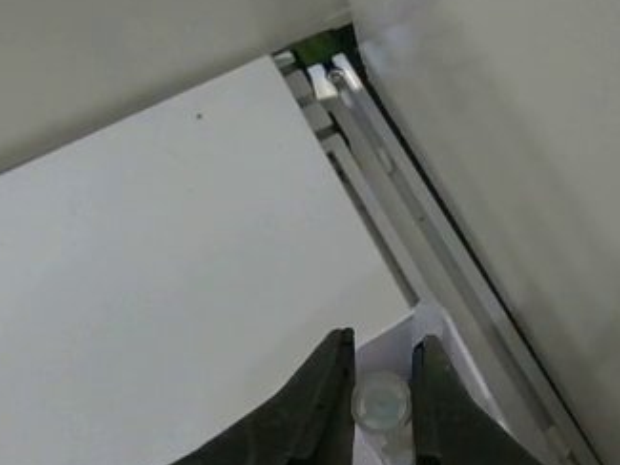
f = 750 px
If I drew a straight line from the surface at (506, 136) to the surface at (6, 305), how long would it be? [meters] 0.321 meters
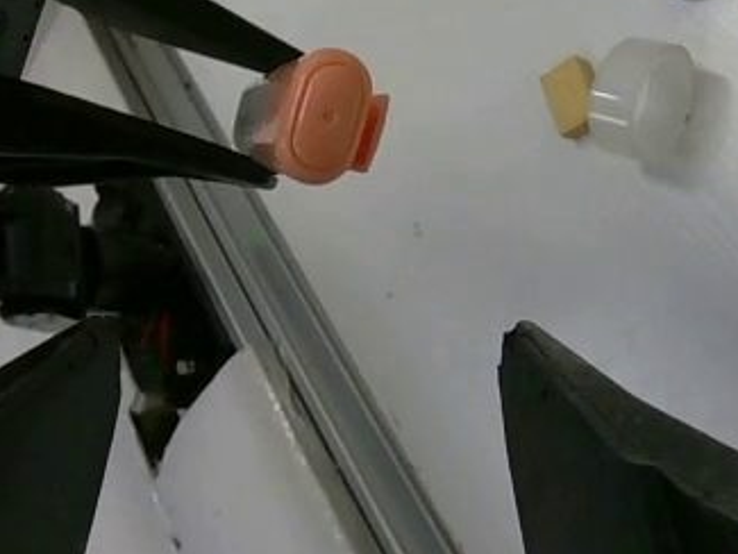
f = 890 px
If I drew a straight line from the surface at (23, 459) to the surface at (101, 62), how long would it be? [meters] 0.673 meters
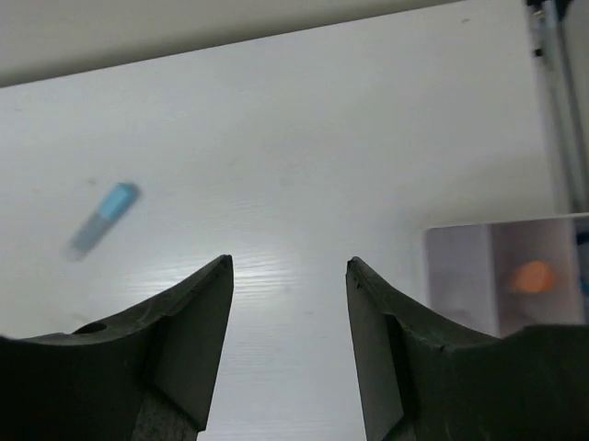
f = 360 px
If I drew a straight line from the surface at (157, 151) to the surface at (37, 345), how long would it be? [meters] 0.431 meters
